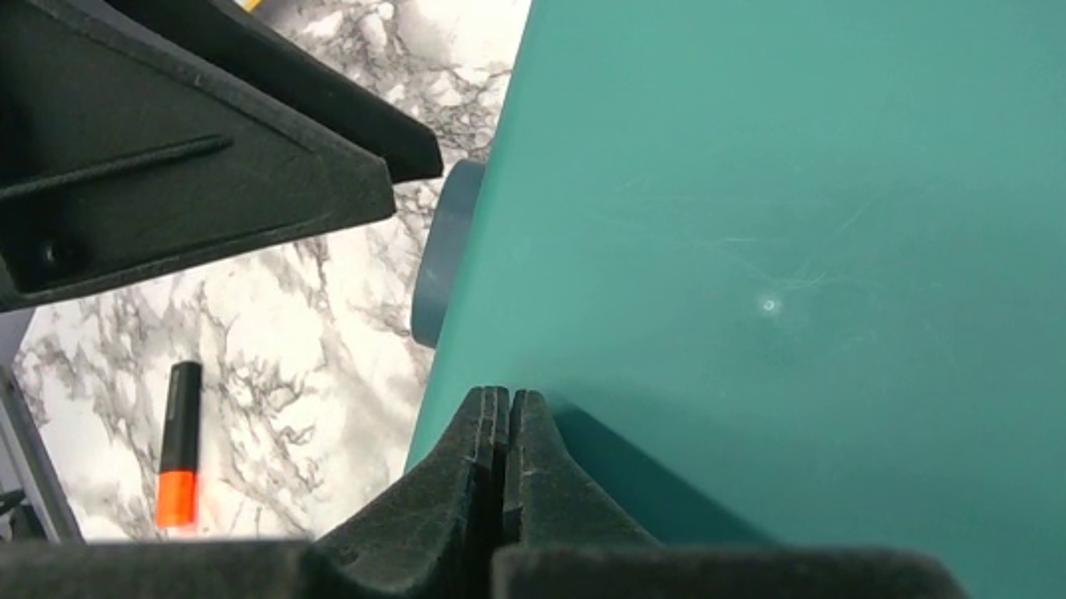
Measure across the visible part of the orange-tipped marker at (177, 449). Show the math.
Actual size ~ 10.5 cm
Endpoints: (175, 526), (181, 363)
Apparent size = sqrt((181 - 175)**2 + (526 - 363)**2) = 163 px
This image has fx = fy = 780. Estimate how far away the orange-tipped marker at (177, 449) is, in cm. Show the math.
Depth = focal length * actual size / apparent size = 780 * 10.5 / 163 = 50.2 cm
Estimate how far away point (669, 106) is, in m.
0.15
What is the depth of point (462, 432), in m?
0.12
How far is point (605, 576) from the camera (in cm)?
3.2
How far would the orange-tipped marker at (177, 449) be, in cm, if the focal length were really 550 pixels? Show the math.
Depth = focal length * actual size / apparent size = 550 * 10.5 / 163 = 35.4 cm
